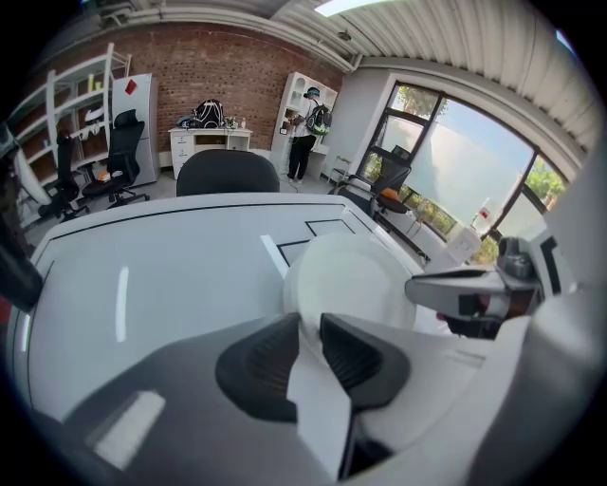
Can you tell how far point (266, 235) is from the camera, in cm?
20.7
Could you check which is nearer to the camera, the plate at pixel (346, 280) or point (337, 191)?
plate at pixel (346, 280)
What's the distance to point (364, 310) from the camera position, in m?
0.147
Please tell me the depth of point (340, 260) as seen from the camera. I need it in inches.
6.4
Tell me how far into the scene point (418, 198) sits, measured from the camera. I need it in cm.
202.0
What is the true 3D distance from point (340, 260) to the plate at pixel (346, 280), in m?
0.024
